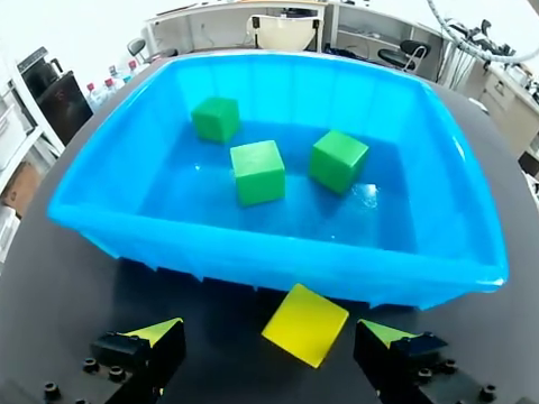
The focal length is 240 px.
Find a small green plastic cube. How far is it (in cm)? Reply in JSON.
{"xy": [259, 171], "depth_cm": 13.5}
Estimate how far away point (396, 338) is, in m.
0.077
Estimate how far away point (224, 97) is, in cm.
18.4
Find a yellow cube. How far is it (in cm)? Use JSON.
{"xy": [307, 322], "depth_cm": 10.0}
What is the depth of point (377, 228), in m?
0.149
